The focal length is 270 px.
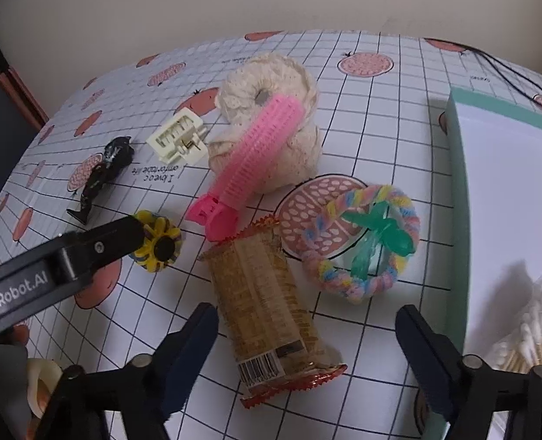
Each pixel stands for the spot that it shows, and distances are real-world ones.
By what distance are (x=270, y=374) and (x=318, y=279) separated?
5.5cm

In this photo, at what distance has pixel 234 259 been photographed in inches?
5.78

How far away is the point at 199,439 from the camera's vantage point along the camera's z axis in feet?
0.387

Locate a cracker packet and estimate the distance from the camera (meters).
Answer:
(269,310), 0.126 meters

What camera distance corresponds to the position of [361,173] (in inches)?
7.28

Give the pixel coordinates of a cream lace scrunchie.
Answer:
(295, 156)

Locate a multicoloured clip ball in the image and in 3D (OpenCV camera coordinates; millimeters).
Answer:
(158, 242), at (-74, 14, 165)

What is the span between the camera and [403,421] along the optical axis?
0.099 metres

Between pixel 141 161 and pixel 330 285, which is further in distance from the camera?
pixel 141 161

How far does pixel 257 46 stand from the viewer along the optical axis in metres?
0.358

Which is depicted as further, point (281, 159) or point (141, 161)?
point (141, 161)

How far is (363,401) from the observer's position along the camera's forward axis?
0.111 meters

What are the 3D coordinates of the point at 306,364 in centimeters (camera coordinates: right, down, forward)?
(1.5, 6.5, 10.8)

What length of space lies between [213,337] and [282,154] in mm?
132

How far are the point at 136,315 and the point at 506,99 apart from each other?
0.420 metres

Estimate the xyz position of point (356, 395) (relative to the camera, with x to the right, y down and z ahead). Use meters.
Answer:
(0.042, 0.092, 0.114)

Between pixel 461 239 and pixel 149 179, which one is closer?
pixel 461 239

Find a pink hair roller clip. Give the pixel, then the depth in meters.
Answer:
(247, 161), 0.164 meters

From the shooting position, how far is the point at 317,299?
148 mm

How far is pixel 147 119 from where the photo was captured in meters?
0.316

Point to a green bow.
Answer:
[363,242]

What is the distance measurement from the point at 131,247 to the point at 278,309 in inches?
3.29

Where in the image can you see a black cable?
(514,82)
